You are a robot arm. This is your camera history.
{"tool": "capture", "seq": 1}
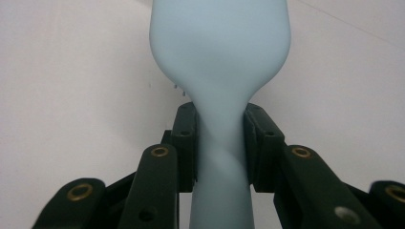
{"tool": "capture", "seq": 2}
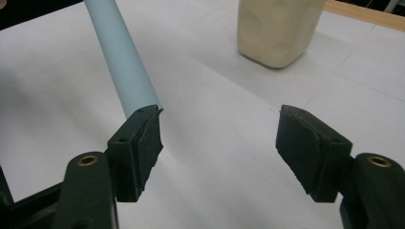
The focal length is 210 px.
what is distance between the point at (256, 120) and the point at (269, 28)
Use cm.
10.3 cm.
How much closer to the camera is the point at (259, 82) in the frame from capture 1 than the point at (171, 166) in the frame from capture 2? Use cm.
10.0 cm.
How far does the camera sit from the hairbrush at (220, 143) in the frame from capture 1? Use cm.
9.1 cm.
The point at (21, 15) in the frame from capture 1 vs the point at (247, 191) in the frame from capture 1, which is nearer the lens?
The point at (247, 191) in the frame from capture 1.
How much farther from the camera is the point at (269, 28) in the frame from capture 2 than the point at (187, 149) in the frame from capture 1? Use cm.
15.1 cm.
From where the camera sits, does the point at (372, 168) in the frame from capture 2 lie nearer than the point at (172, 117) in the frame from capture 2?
Yes.
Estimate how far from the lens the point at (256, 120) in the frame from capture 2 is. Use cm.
22.4 cm.
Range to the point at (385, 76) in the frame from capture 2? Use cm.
25.2 cm.
